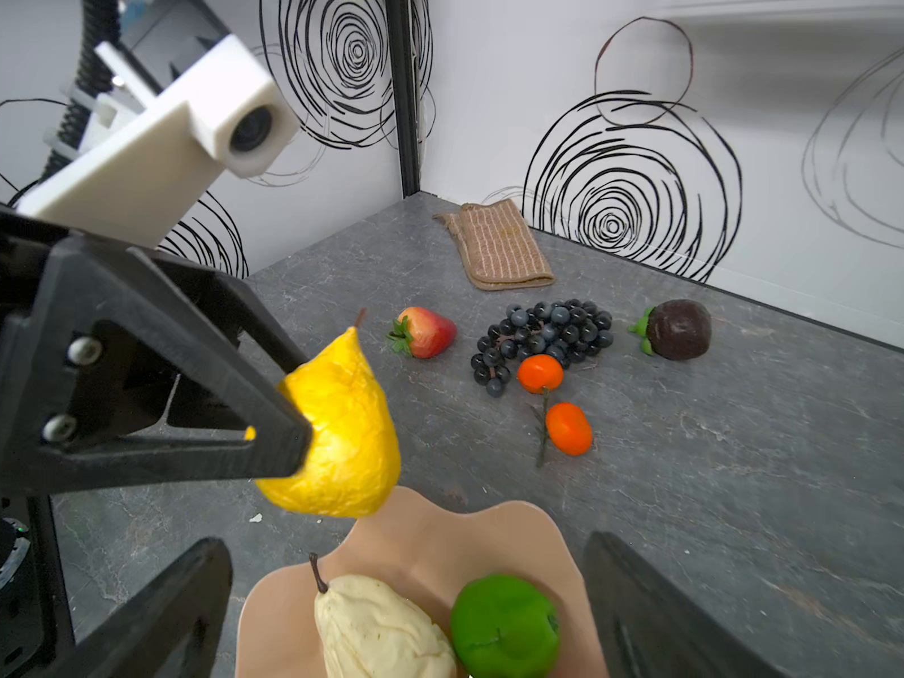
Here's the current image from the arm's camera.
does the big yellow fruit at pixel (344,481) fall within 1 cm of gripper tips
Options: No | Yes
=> No
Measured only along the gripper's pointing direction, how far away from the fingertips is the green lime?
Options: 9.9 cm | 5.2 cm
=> 5.2 cm
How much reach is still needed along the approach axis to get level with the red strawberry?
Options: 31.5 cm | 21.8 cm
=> 31.5 cm
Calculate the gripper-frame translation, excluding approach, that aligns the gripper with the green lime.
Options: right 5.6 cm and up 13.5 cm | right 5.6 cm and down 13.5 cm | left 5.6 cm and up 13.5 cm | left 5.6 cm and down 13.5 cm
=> right 5.6 cm and down 13.5 cm
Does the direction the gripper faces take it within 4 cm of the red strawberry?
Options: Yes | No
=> No
